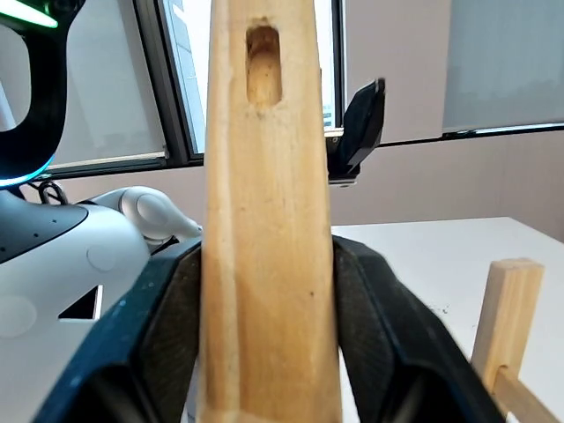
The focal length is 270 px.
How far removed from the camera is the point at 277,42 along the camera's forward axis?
0.313 feet

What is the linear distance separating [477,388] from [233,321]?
56 millimetres

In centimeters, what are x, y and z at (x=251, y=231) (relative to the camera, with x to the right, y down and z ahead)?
(-0.8, 0.1, 8.1)

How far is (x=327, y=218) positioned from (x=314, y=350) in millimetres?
39

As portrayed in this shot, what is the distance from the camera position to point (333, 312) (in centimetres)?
7.9

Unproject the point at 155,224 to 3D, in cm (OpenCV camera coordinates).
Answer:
(-14.6, -0.3, 32.1)

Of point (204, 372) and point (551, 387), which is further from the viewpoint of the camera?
point (551, 387)

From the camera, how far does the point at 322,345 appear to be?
75mm

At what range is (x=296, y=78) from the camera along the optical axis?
9.1 centimetres

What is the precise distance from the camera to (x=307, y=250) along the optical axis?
79 mm

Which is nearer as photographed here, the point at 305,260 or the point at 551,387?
the point at 305,260

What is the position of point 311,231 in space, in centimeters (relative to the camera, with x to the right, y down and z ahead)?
(1.0, 0.1, 8.1)

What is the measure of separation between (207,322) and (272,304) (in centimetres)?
1.9

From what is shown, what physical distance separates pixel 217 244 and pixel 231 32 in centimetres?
7.4

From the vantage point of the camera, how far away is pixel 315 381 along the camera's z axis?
0.073m

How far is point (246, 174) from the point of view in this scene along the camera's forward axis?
8.5cm

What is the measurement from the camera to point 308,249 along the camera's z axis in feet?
0.261

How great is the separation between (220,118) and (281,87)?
2.4cm

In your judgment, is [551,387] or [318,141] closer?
[318,141]

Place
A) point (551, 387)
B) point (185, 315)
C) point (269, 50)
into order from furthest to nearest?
point (551, 387)
point (269, 50)
point (185, 315)

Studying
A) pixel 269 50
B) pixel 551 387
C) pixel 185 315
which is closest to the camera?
pixel 185 315

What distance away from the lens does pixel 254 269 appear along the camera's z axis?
0.078m
